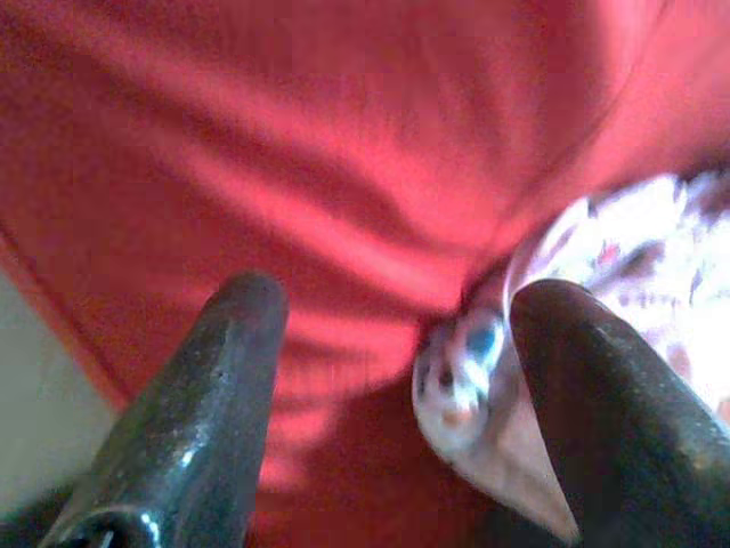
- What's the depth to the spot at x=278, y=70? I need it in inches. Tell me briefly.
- The range from the camera to the spot at x=278, y=70 is 5.3 inches.
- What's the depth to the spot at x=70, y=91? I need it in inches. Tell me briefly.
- The range from the camera to the spot at x=70, y=91 is 4.8 inches.
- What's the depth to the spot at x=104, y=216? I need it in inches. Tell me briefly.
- The range from the camera to the spot at x=104, y=216 is 6.2 inches.
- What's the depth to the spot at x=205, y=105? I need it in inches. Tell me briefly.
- The range from the camera to the spot at x=205, y=105 is 5.2 inches.
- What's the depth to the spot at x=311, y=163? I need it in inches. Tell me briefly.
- The range from the camera to the spot at x=311, y=163 is 6.5 inches.
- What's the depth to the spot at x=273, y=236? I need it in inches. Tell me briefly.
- The range from the camera to the spot at x=273, y=236 is 7.3 inches.
